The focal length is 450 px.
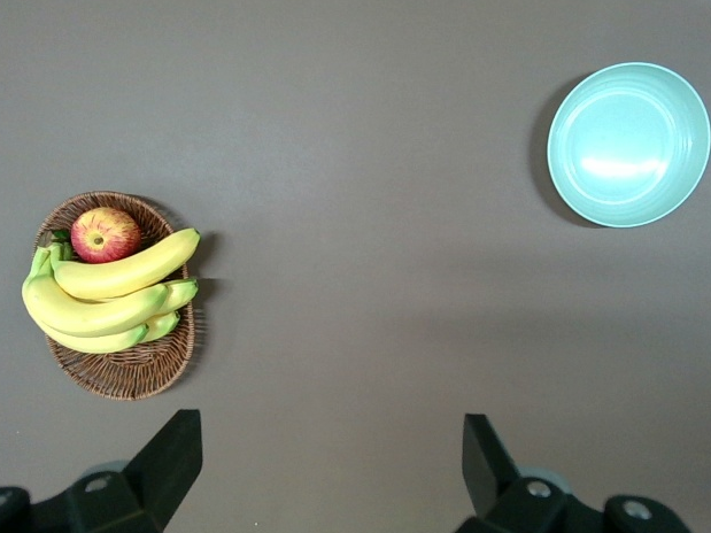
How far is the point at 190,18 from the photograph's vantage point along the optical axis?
0.564m

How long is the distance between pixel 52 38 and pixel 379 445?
2.272ft

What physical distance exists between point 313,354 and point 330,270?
120 mm

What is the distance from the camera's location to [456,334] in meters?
0.605

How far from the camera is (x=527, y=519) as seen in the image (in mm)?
92

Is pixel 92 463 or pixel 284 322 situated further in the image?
pixel 92 463

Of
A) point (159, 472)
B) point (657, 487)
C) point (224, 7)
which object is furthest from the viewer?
point (657, 487)

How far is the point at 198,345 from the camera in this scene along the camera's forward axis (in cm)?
62.0

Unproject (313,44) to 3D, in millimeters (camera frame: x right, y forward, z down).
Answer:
(-54, 562, -281)

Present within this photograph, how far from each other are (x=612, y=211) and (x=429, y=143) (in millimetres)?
252

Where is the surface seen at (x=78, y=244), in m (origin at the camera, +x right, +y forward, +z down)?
(-0.331, 0.533, -0.027)

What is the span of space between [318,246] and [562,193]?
0.317m

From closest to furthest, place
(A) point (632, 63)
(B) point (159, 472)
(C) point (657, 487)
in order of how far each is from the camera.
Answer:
(B) point (159, 472) < (A) point (632, 63) < (C) point (657, 487)

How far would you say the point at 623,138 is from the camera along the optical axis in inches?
21.97

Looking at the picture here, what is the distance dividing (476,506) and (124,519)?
94 millimetres

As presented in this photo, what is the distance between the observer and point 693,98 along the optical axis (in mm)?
530

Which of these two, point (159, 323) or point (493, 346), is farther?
point (493, 346)

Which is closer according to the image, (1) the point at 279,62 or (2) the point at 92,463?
(1) the point at 279,62

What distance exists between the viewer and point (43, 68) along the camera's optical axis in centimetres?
57.8

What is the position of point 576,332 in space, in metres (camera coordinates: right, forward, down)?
(0.300, 0.598, 0.090)

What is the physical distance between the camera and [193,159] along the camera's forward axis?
586 mm

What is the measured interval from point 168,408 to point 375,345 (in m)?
0.310

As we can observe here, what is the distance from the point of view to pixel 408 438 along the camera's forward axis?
0.627 metres
